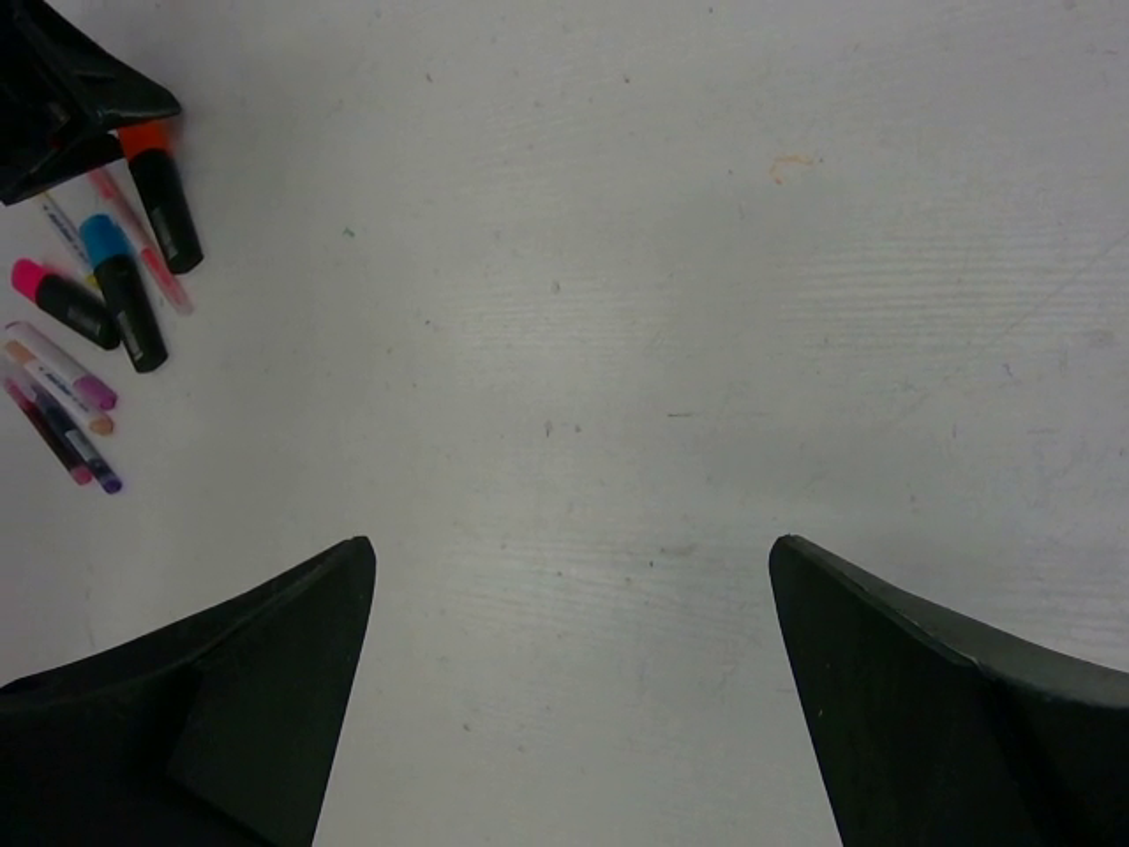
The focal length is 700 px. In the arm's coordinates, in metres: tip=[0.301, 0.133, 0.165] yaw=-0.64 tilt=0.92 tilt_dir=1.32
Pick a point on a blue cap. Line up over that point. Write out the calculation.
Blue cap: pixel (103, 239)
Where the gripper would land: (741, 460)
Gap right in the image ~ -0.400 m
Gap up in the image ~ 0.129 m
Image right, in the arm's axes = (cos(yaw), sin(yaw)) = (cos(-0.64), sin(-0.64)) = (0.802, -0.597)
Image up, in the arm's axes = (-sin(yaw), cos(yaw)) = (0.597, 0.802)
Move = gap right * image right + gap up * image up = -0.400 * (0.802, -0.597) + 0.129 * (0.597, 0.802) = (-0.244, 0.342) m
Goal = tip + move = (0.301, 0.133) + (-0.244, 0.342) = (0.057, 0.475) m
Distance to move = sqrt((-0.244)**2 + 0.342**2) = 0.420 m
Lined up before moving (within 0.02 m)? 0.420 >= 0.02, so no
